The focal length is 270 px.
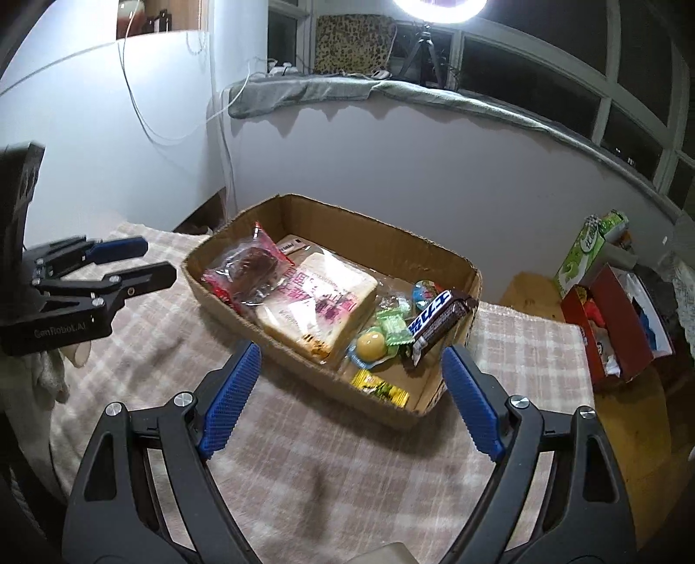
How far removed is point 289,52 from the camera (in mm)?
934

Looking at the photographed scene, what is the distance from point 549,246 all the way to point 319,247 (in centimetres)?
69.2

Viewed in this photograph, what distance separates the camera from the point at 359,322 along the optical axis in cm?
24.6

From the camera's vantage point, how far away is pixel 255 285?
9.09 inches

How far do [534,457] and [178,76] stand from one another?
31.65 inches

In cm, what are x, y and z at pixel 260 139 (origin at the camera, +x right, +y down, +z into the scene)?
(-24.5, -37.4, 64.9)

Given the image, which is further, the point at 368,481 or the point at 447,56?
the point at 447,56

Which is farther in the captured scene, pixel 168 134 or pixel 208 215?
pixel 208 215

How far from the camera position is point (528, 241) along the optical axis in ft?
2.09

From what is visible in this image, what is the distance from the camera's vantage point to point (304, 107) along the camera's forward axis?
0.57 metres

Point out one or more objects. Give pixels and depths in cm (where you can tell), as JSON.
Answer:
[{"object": "chocolate bar", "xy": [439, 321], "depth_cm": 21.1}, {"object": "green carton", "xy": [587, 256]}, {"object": "yellow packet", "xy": [382, 388], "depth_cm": 20.1}, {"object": "red box", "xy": [613, 329]}, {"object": "wrapped bread pack", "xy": [317, 300], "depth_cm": 23.7}, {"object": "shallow cardboard box", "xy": [382, 234], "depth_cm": 29.0}]

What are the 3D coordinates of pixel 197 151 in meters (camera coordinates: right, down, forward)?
(-0.420, -0.341, 0.602)

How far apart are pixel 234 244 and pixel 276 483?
231mm

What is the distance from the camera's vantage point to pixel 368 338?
0.739ft

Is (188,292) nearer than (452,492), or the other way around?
(452,492)

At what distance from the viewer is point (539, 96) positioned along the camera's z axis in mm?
848

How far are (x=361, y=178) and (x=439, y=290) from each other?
0.48 metres

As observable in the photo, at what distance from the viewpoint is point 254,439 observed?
0.18m
